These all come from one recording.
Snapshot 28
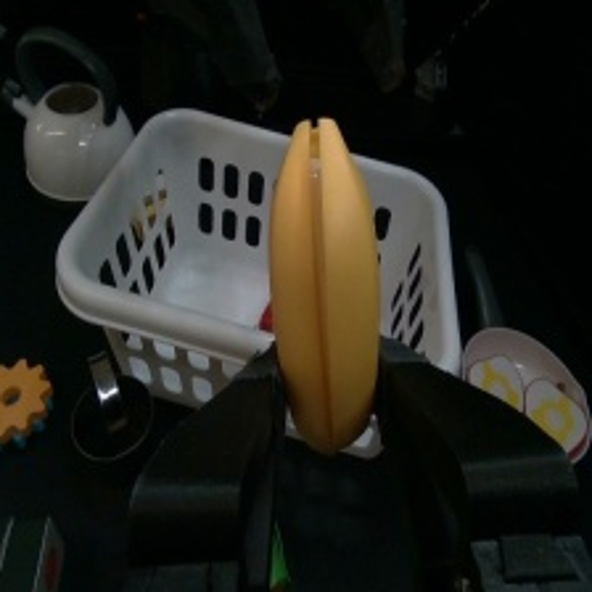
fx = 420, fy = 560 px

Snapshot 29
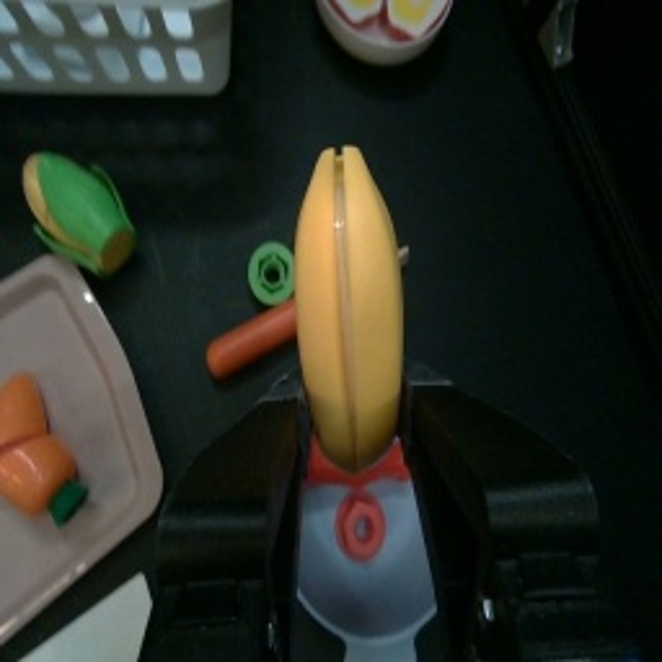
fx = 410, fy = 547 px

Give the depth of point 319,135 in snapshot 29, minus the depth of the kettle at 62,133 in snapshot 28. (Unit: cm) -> -14.5 centimetres
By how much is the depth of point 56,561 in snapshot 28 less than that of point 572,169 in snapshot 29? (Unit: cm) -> 9.4 centimetres
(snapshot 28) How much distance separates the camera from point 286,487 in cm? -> 34.4 centimetres
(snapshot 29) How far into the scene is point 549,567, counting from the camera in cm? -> 7.0 centimetres
